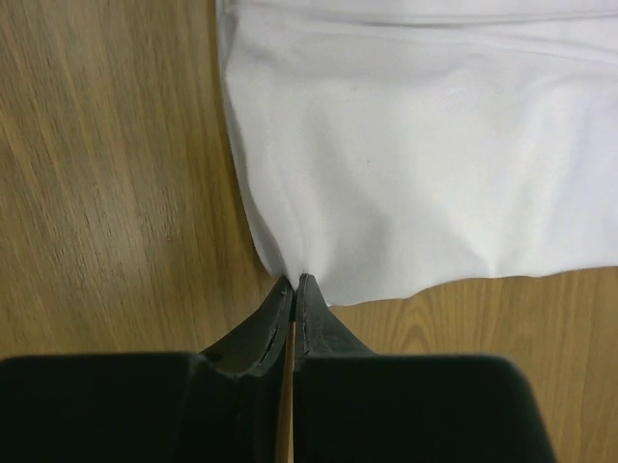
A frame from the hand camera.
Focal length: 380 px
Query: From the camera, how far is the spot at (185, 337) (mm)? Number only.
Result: 166
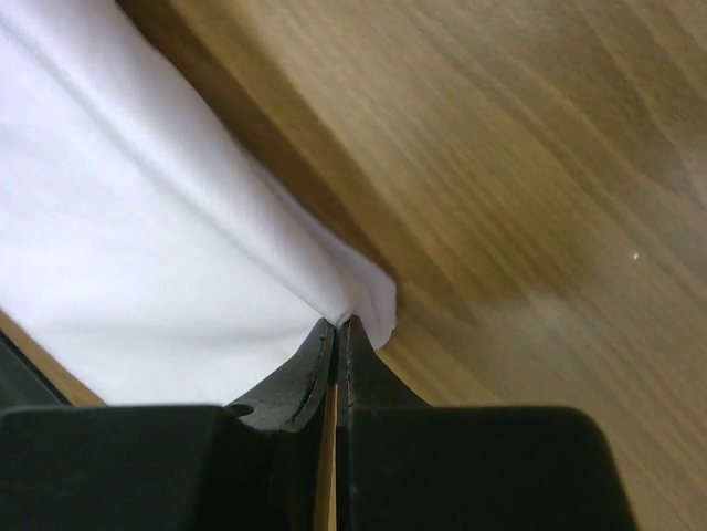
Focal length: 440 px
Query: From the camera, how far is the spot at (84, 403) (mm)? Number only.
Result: 334
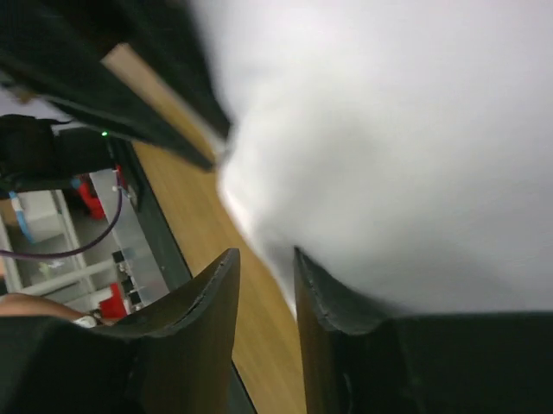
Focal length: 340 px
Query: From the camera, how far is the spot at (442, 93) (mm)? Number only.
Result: 83
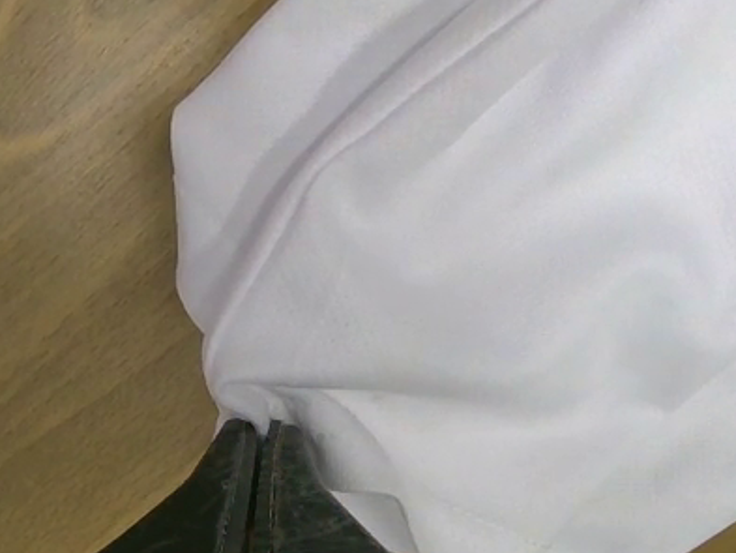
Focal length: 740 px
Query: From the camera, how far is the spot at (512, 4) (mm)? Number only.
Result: 156
